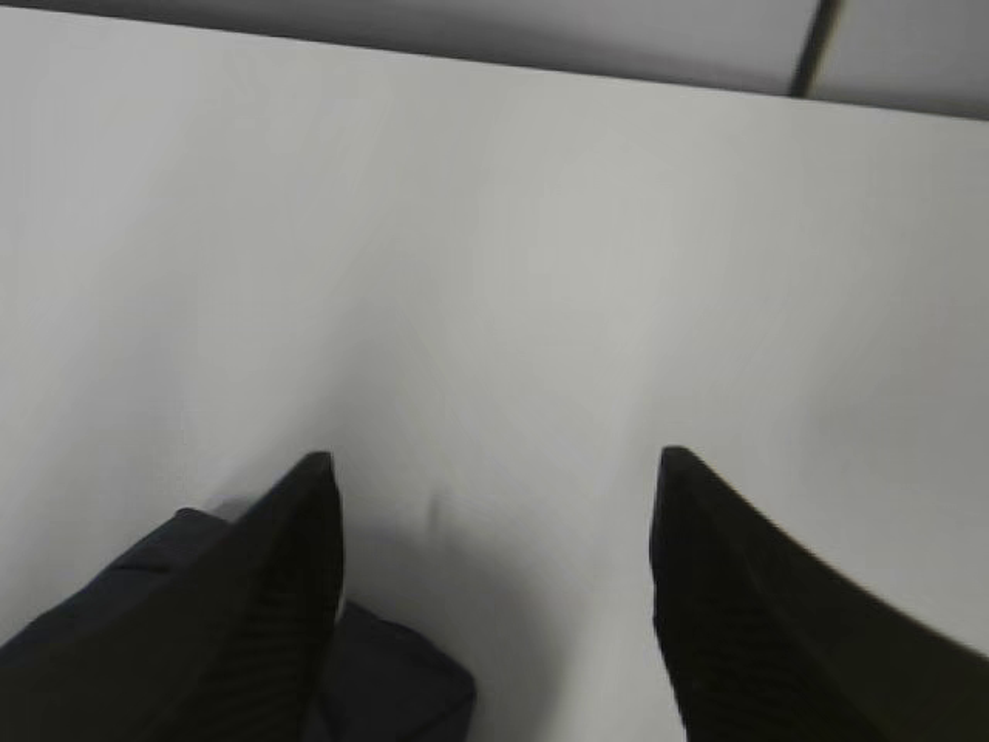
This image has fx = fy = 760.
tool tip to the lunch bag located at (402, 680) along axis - 7.7cm
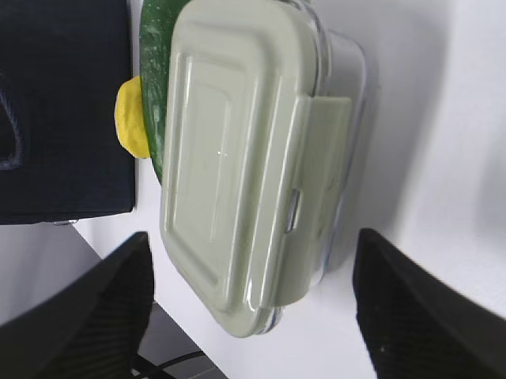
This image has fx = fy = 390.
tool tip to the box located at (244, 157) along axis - 3.7cm
